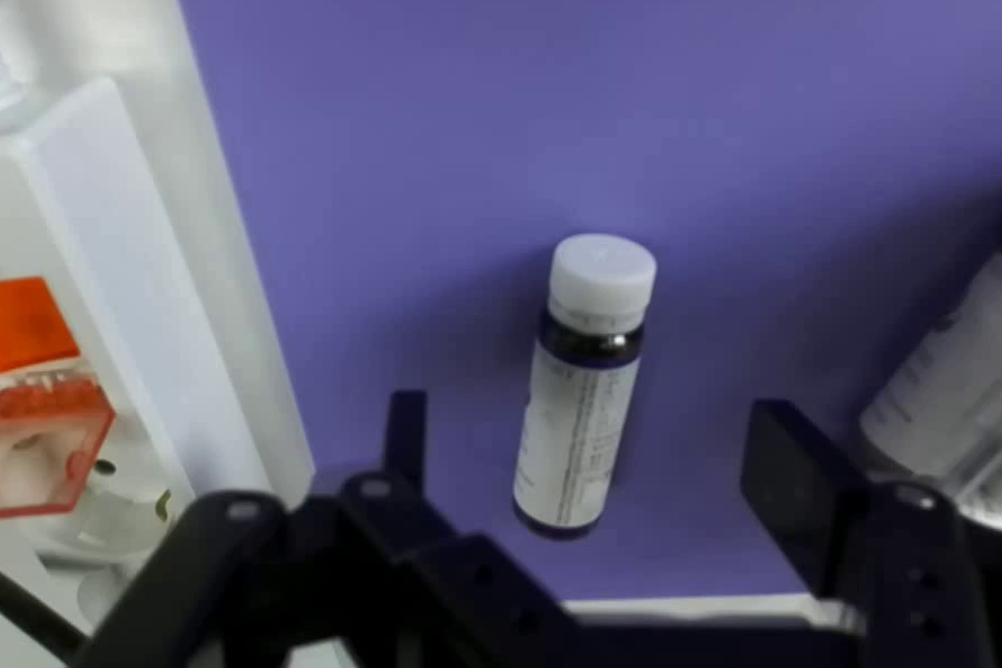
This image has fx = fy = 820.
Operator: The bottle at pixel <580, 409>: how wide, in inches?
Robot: 1.0 inches
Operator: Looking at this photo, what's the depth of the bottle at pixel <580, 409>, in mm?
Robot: 192 millimeters
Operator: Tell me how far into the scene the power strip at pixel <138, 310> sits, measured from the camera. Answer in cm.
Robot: 17.4 centimeters
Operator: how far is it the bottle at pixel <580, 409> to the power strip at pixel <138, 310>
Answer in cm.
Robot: 10.1 centimeters
